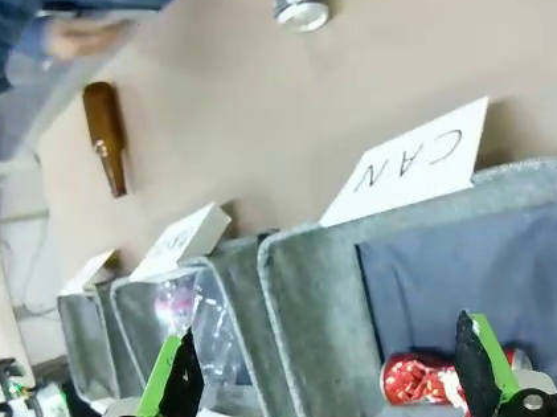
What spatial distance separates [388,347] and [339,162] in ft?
0.62

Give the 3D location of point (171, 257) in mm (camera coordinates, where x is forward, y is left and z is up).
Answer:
(546, 124, -56)

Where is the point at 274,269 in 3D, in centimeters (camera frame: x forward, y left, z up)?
(43.2, 0.4, -5.5)

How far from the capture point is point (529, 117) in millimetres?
333

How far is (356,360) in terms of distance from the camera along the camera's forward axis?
45.7 centimetres

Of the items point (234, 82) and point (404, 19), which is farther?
point (234, 82)

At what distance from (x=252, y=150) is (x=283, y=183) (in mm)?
60

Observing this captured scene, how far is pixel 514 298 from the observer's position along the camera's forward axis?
14.06 inches

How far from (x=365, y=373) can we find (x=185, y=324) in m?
0.28

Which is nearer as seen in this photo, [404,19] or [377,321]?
[404,19]

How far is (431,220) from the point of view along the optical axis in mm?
400

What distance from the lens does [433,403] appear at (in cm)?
41.3

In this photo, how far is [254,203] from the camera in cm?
56.7

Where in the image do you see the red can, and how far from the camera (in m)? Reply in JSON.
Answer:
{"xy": [426, 380], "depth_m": 0.386}

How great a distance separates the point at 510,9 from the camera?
0.33 metres

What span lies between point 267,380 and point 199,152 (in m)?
0.31

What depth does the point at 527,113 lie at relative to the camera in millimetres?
335

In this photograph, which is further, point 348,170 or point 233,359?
point 233,359
